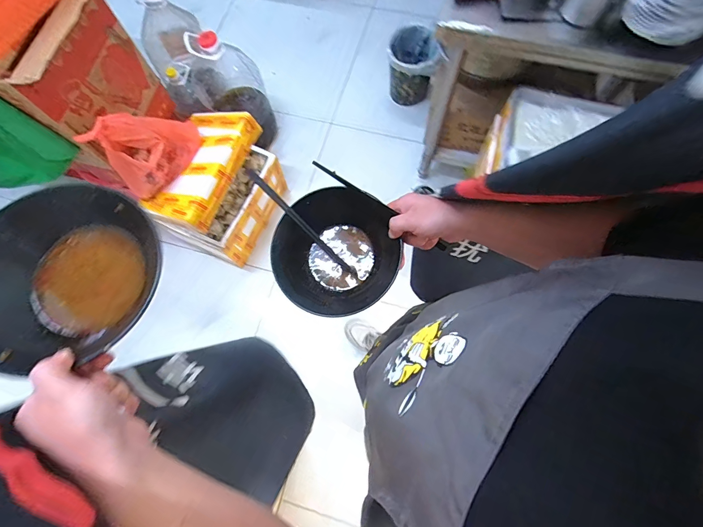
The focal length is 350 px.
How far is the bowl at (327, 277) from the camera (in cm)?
52.0
